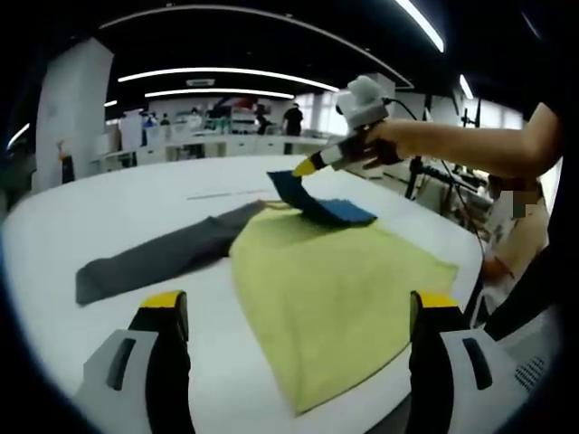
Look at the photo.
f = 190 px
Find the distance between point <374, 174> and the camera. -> From where the picture was taken, point <374, 174> is about 434.7 cm away.
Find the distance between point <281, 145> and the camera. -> From where the picture was taken, point <281, 145> is about 255.3 cm away.
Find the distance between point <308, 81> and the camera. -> From where the picture was taken, point <308, 81> is about 471.8 cm away.
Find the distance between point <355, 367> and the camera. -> From where the picture was taken, point <355, 367> is about 13.9 cm away.
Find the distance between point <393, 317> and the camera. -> From where the picture was taken, point <393, 317> is about 19.8 cm away.
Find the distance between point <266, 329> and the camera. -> From where the picture was taken, point <266, 329> is about 17.6 cm away.
